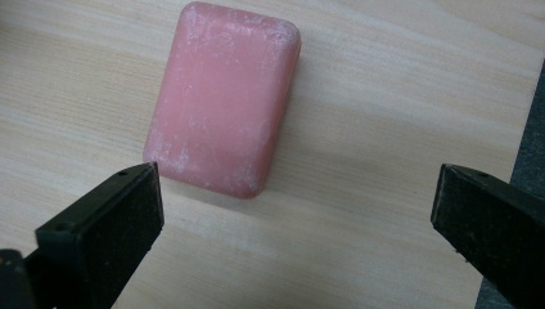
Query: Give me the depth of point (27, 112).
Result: 15.5 centimeters
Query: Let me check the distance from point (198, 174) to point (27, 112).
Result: 11.8 centimeters
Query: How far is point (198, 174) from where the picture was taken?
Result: 11.4 centimeters
